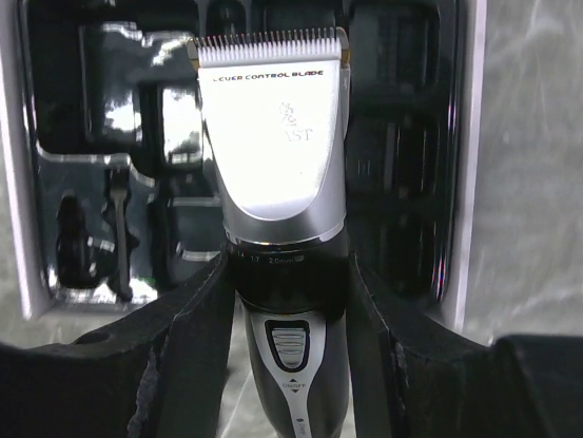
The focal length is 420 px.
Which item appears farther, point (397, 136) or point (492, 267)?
point (492, 267)

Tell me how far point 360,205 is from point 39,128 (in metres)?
0.197

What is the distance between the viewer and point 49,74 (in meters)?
0.250

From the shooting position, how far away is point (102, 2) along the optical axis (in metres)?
0.240

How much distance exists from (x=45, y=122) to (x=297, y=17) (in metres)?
0.163

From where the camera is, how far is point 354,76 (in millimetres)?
236

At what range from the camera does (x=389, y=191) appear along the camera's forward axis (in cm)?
24.6

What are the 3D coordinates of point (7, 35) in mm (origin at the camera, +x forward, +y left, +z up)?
(234, 159, 103)

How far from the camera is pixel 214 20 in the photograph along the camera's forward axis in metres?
0.233

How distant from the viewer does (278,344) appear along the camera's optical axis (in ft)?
0.448

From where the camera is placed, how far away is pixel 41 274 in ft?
0.855

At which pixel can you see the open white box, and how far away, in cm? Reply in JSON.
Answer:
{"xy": [18, 173], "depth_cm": 24.8}

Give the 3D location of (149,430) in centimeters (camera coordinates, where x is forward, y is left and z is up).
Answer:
(7.0, 2.4, -3.5)

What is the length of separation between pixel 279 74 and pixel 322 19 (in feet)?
0.483

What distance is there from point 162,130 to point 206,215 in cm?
6.1

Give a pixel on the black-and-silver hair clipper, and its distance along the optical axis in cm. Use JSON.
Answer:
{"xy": [276, 141], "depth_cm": 11.4}

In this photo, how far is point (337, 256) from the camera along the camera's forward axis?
13.0 cm

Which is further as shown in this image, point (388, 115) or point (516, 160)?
point (516, 160)

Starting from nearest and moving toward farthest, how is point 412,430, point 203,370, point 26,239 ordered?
1. point 412,430
2. point 203,370
3. point 26,239
